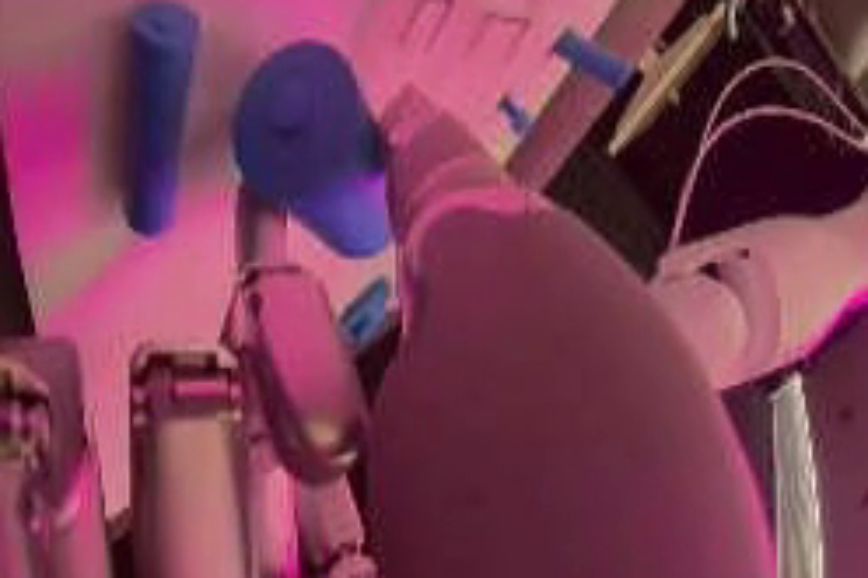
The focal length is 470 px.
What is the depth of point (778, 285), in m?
0.322
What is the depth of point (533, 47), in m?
0.256
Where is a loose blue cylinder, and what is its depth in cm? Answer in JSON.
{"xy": [159, 110], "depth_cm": 9.0}
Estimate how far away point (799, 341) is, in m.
0.320
